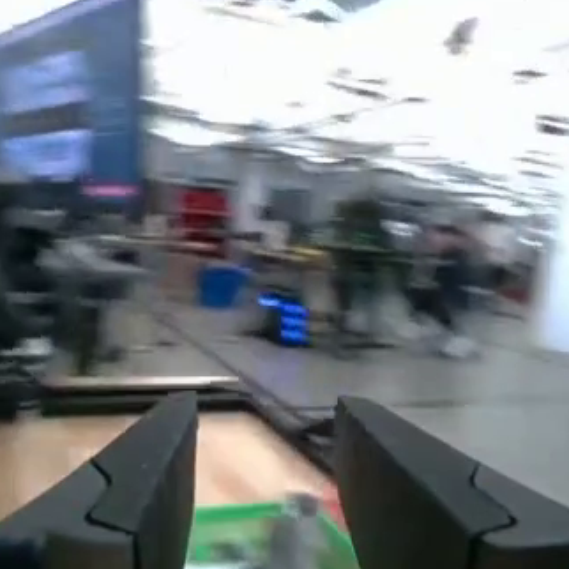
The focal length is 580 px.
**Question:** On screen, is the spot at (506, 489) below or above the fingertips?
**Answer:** below

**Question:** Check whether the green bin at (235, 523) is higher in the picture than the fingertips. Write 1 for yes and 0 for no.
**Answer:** 0

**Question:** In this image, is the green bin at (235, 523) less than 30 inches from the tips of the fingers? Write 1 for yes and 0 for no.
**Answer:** 1

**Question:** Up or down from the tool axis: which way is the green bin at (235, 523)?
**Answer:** down

